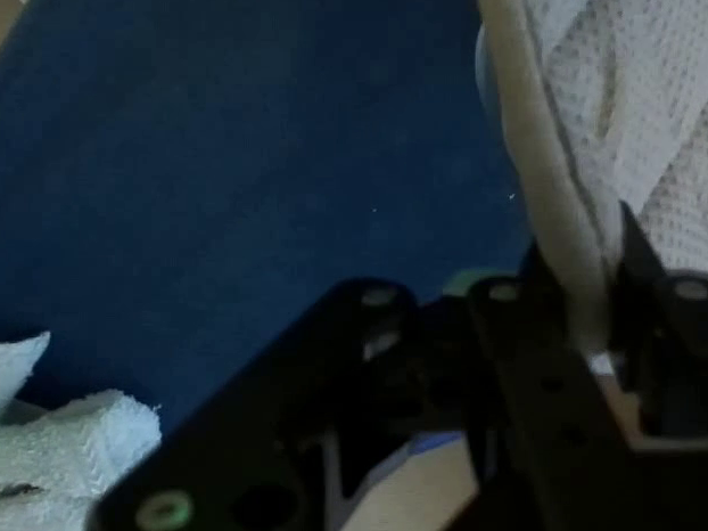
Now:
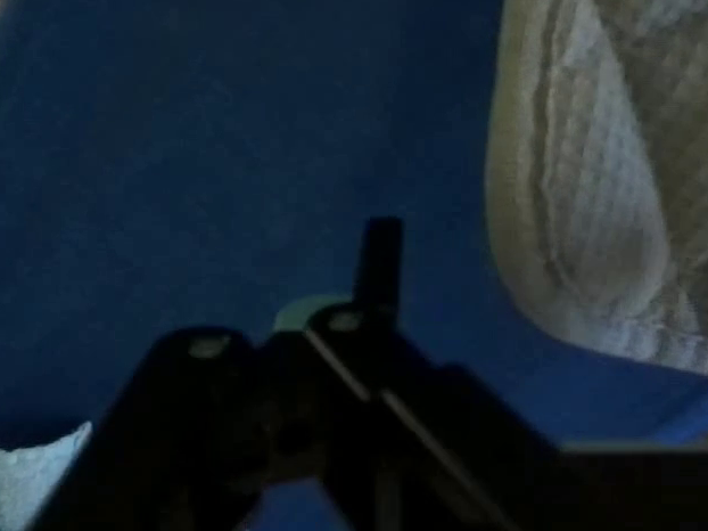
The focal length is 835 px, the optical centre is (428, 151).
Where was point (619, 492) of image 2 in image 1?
on the gripper
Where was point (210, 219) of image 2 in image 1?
[159, 186]
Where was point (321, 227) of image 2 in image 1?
[244, 203]
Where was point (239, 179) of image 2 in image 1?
[185, 159]
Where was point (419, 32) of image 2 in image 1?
[332, 68]
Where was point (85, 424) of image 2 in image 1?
[46, 331]
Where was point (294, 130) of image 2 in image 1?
[230, 128]
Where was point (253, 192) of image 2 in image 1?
[195, 170]
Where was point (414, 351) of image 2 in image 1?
on the gripper
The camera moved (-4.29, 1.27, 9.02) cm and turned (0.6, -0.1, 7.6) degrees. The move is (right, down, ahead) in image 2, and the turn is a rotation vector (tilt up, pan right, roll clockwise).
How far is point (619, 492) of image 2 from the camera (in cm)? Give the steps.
Match in image 1: it moves with the camera, so can't triangulate
Depth ≈ 8.3 cm
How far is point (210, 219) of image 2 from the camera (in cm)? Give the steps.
Match in image 1: (159, 186)
Lens distortion: small
Corrected for the turn = (159, 186) rotated by (-0.6, 0.1, -7.6) degrees = (168, 230)
Parallax in x = 168 - 210 = -42 px
Pixels from centre = 168 - 428 = -260 px
Depth = (focal length · move right - pixels from centre · move ahead) / parallax = (835 · (-4.29) - (-260) · 9.02) / (-42) = (-3582.15 - (-2345.2)) / (-42) = -1236.95 / (-42) = 29.5 cm
